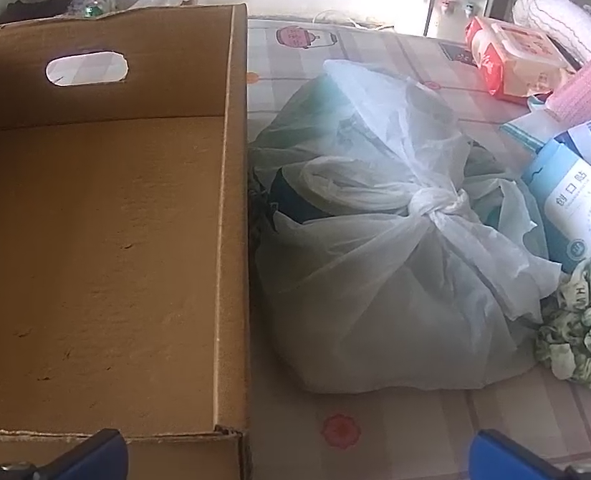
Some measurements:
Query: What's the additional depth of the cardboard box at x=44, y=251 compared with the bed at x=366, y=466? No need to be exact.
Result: 10 cm.
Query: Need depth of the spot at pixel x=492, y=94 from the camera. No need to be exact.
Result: 58 cm.
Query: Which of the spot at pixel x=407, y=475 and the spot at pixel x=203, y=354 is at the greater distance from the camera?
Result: The spot at pixel x=203, y=354.
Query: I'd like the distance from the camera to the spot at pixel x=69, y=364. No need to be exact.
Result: 30 cm.
